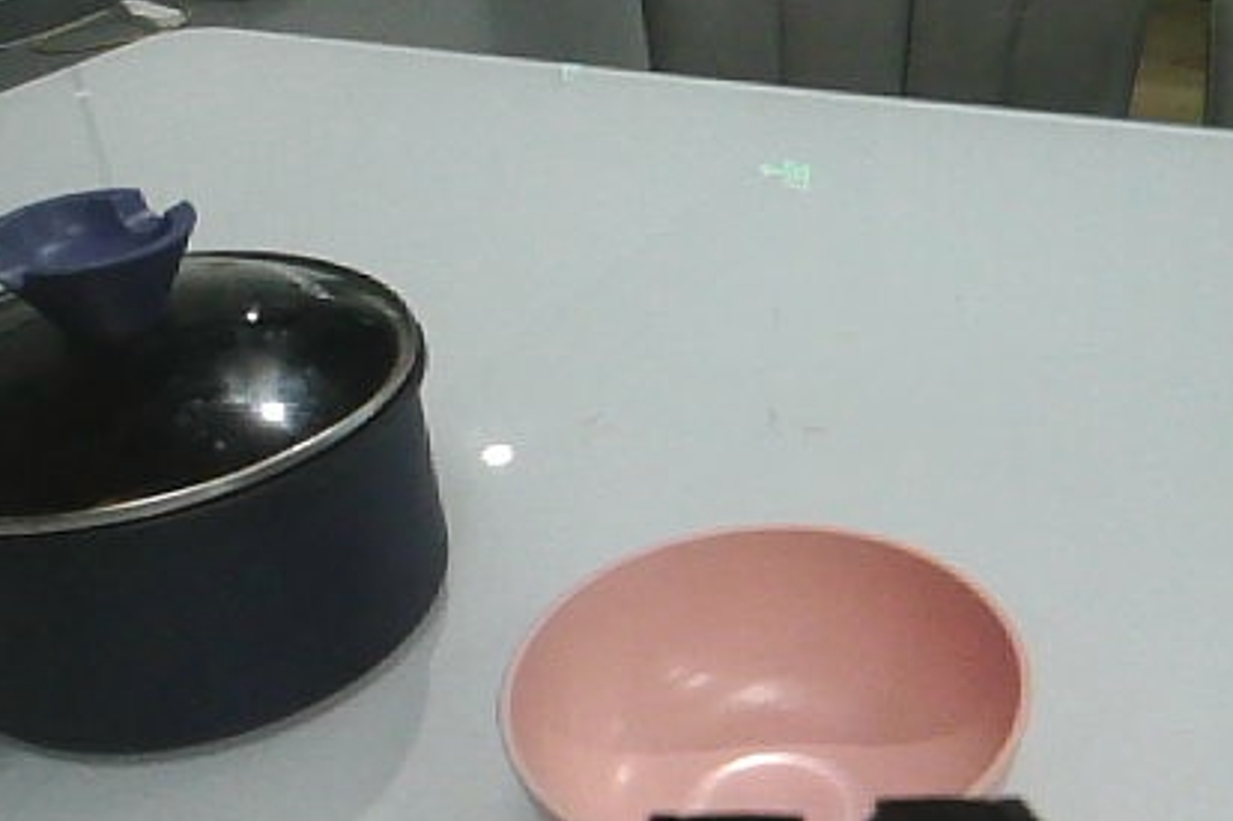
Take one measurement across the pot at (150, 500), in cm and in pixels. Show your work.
Physical size ≈ 15.9 cm
Edge pixels: (152, 213), (152, 747)
Apparent size = 747 - 213 = 534 px
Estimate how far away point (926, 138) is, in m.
0.89
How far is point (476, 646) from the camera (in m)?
0.48
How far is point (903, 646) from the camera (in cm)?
42.5
